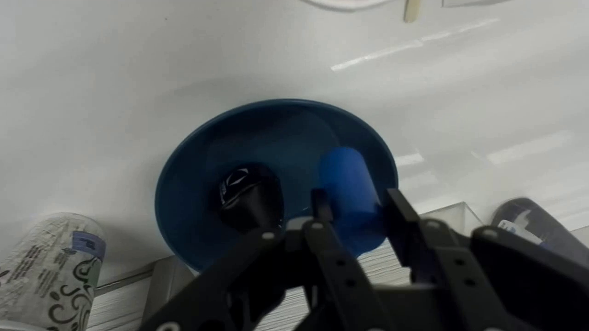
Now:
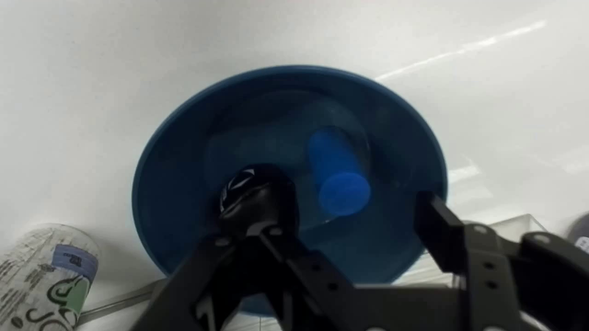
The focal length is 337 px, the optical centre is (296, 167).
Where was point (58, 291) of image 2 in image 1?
[81, 270]
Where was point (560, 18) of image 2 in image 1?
[486, 54]
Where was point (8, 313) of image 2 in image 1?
[46, 288]
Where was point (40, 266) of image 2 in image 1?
[64, 250]
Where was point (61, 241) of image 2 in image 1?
[76, 228]
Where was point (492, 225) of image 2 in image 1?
[435, 210]
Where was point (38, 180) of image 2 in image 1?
[56, 177]
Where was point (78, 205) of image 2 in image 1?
[90, 197]
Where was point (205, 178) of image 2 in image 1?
[204, 174]
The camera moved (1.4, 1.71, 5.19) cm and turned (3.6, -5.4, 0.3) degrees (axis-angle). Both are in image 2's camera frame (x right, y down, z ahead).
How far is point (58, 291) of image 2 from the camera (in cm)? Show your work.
Same point in image 1: (81, 270)
Lens distortion: small
Corrected for the turn = (81, 270) rotated by (-3.6, 5.4, -0.3) degrees = (120, 288)
Shift in x = 120 - 58 = 62 px
Pixels from centre = 120 - 296 = -176 px
Depth = (focal length * move right - pixels from centre * move ahead) / shift = (337 * 1.4 - (-176) * 5.19) / 62 = (471.8 - (-913.44)) / 62 = 1385.24 / 62 = 22.3 cm
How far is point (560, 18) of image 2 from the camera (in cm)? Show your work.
Same point in image 1: (486, 54)
Lens distortion: small
Corrected for the turn = (486, 54) rotated by (-3.6, 5.4, -0.3) degrees = (525, 70)
Shift in y = 70 - 18 = 52 px
Pixels from centre = 70 - 167 = -97 px
Depth = (focal length * move down - pixels from centre * move ahead) / shift = (337 * 1.71 - (-97) * 5.19) / 52 = (576.27 - (-503.43)) / 52 = 1079.7 / 52 = 20.8 cm
